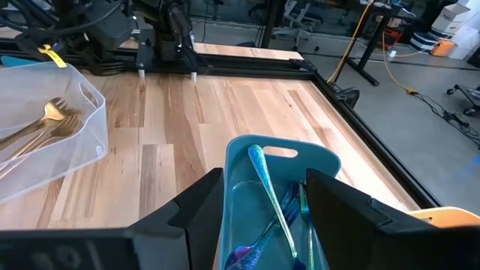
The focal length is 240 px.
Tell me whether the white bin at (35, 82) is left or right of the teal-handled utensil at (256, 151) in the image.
left

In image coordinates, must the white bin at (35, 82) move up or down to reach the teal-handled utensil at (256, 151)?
down

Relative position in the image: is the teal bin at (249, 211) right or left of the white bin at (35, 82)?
right

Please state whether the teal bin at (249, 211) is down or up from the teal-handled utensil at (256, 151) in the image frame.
down

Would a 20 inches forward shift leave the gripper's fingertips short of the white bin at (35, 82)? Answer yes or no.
no

